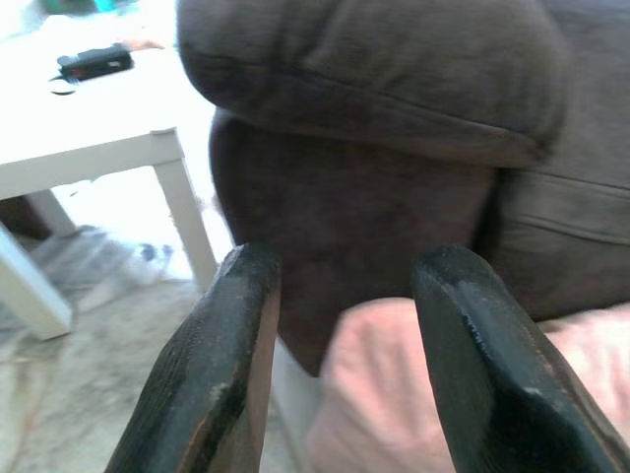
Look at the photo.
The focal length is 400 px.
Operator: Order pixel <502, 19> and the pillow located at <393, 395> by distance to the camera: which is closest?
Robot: Pixel <502, 19>, it seems.
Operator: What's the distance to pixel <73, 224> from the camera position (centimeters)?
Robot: The depth is 89.5 cm.
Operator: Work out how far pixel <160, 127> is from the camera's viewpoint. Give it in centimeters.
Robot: It's roughly 51.2 cm from the lens.
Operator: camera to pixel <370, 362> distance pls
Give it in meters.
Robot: About 0.307 m from the camera.
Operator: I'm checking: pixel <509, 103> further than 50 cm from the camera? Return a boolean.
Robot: false
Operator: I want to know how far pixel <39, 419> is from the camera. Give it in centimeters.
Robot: Maybe 60.4 cm.
